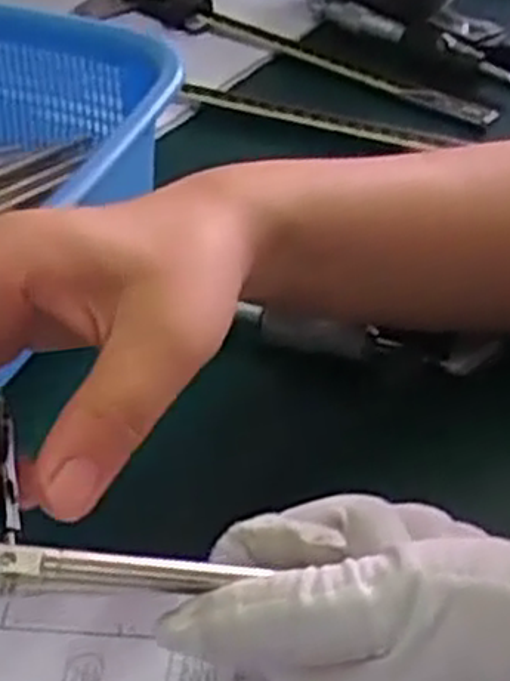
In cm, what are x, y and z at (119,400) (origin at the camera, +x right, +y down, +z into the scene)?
(-3.3, 1.5, 25.7)

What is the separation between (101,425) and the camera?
254 millimetres

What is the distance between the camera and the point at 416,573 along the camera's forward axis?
22.8 cm

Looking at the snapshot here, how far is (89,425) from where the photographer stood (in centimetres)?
25.3

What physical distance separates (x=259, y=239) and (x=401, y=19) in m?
0.345

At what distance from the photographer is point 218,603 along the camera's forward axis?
0.773 ft

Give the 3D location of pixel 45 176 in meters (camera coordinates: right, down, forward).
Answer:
(-0.098, -0.077, 0.494)

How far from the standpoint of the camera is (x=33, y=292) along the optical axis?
0.841 ft

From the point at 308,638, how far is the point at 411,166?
0.187m

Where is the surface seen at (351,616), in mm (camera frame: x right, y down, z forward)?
(22, 62, 227)

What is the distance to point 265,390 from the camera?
408 mm

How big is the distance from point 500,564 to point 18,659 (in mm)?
141

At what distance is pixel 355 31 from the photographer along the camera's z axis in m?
0.615

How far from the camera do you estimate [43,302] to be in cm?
25.9

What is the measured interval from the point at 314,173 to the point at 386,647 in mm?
164

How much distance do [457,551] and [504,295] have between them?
0.161 m

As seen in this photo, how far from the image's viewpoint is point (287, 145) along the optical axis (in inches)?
23.14
